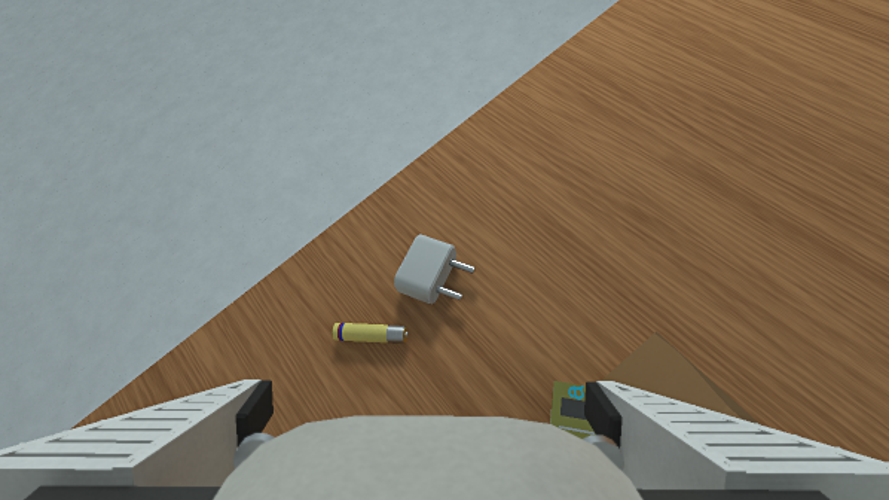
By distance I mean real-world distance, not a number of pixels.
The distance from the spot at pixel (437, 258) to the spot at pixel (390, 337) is 5 centimeters.
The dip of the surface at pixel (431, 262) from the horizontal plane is 1°.
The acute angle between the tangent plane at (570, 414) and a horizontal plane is 0°.
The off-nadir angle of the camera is 29°.
